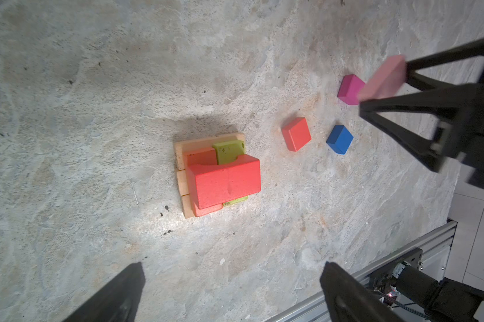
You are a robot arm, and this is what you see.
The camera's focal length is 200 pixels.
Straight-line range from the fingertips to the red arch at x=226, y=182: 78 mm.
